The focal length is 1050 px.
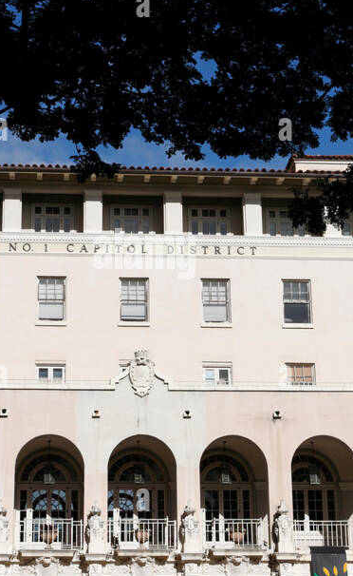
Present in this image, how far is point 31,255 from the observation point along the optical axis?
43.3 m

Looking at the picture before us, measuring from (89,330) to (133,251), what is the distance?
380 centimetres

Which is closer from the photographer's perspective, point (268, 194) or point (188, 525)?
point (188, 525)

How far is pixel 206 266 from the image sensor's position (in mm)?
43728

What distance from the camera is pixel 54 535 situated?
36.9 metres

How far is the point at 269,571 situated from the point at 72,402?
9266 mm

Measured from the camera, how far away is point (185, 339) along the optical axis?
141 feet

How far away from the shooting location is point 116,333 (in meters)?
42.8

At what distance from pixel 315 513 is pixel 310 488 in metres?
1.06

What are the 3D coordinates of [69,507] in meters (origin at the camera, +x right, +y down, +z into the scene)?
(-4.24, 8.67, 41.37)

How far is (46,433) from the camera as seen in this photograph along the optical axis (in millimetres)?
37944

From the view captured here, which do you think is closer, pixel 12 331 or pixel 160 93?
pixel 160 93

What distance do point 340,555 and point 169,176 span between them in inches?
671

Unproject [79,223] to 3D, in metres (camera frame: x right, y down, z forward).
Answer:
(-4.22, -2.77, 45.30)

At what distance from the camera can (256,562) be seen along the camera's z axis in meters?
36.9

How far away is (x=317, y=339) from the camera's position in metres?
43.3

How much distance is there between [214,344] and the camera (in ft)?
141

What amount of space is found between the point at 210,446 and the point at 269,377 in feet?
12.3

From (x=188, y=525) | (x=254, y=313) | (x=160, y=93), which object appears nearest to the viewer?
(x=160, y=93)

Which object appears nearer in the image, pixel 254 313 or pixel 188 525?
pixel 188 525

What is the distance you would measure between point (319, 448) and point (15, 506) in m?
12.2

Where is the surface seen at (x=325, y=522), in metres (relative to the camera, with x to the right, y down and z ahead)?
(5.55, 8.69, 39.05)

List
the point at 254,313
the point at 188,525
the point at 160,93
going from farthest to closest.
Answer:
the point at 254,313 → the point at 188,525 → the point at 160,93
